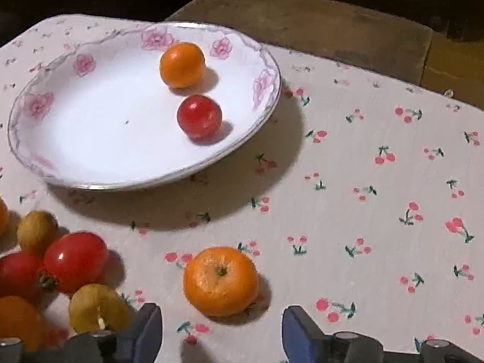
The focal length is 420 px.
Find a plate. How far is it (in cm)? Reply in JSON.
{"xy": [82, 142], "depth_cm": 27.3}
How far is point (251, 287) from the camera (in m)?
0.186
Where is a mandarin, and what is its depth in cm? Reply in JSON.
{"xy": [220, 281], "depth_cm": 18.4}
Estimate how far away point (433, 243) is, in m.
0.207
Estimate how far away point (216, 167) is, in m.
0.256
